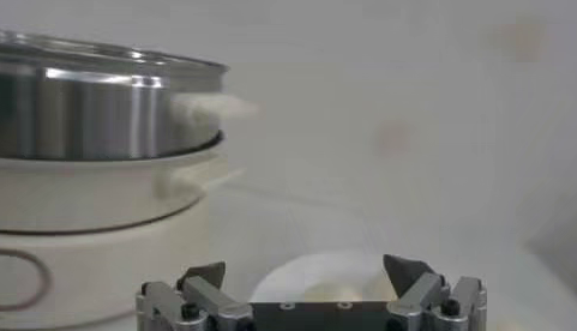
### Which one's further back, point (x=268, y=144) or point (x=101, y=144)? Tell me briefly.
It's point (x=268, y=144).

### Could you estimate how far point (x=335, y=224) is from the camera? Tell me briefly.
About 659mm.

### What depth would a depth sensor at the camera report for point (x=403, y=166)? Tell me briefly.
629mm from the camera.

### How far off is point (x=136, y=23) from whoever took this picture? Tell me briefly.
666mm or so.

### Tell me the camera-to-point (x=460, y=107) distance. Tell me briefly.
Looks like 603mm.

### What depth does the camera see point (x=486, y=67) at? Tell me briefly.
The camera is 589mm from point (x=486, y=67).

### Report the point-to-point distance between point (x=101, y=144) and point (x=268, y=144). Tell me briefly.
Somewhere around 394mm.

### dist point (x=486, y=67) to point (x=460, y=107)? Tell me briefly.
They're about 67mm apart.

